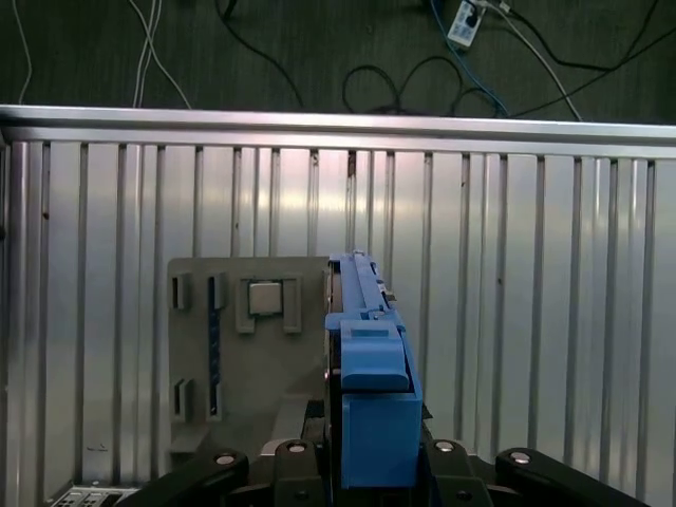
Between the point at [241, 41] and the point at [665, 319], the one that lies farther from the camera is the point at [241, 41].
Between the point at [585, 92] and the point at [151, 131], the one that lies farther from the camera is the point at [585, 92].
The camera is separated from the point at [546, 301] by 44 cm.
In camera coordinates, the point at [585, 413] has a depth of 44 cm.
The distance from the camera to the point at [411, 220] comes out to 44 cm.
